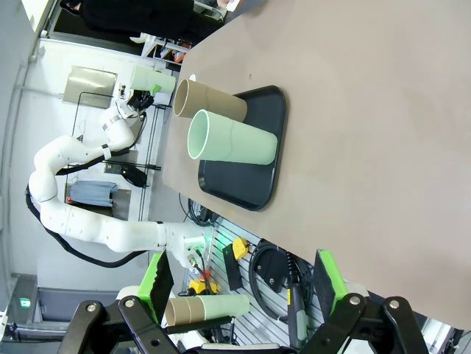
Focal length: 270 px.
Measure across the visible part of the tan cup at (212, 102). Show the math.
Actual span: about 17.1 cm
Edge pixels: (175, 96), (246, 109)
Apparent span = sqrt((246 - 175)^2 + (109 - 96)^2) = 72 px
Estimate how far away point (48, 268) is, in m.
3.558
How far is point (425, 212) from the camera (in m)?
0.269
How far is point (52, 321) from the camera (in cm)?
367.6
